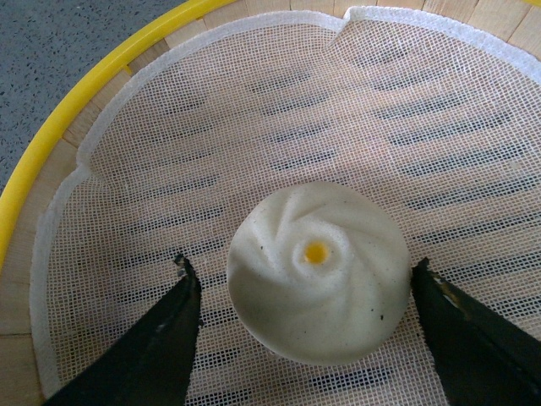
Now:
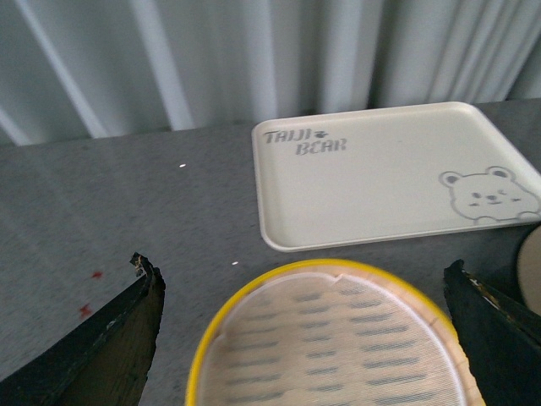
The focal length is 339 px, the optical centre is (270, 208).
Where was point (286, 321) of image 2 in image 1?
[239, 130]
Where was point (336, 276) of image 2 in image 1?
[342, 13]
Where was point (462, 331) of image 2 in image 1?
on the gripper
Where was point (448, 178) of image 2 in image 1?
out of view
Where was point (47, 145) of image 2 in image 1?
out of view
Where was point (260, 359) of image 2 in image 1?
[182, 210]
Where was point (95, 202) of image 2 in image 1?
out of view
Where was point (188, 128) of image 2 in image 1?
out of view
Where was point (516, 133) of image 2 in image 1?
out of view
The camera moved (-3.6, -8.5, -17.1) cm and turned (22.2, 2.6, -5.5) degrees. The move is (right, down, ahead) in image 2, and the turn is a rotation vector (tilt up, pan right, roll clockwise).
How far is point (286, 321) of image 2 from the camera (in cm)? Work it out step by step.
Match in image 1: (239, 130)
Lens distortion: small
With the camera's turn undone = (239, 130) rotated by (-22.2, -2.6, 5.5) degrees = (225, 260)
Disparity in x = 225 - 286 = -61 px
Pixels from centre = 225 - 270 = -45 px
Depth = (focal length * move right - pixels from centre * move ahead) / disparity = (339 * (-3.6) - (-45) * (-17.1)) / (-61) = (-1220.4 - 769.5) / (-61) = -1989.9 / (-61) = 32.6 cm
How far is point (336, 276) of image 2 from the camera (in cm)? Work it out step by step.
Match in image 1: (342, 13)
Lens distortion: small
With the camera's turn undone = (342, 13) rotated by (-22.2, -2.6, 5.5) degrees = (328, 169)
Disparity in y = 169 - 276 = -107 px
Pixels from centre = 169 - 208 = -39 px
Depth = (focal length * move down - pixels from centre * move ahead) / disparity = (339 * (-8.5) - (-39) * (-17.1)) / (-107) = (-2881.5 - 666.9) / (-107) = -3548.4 / (-107) = 33.2 cm
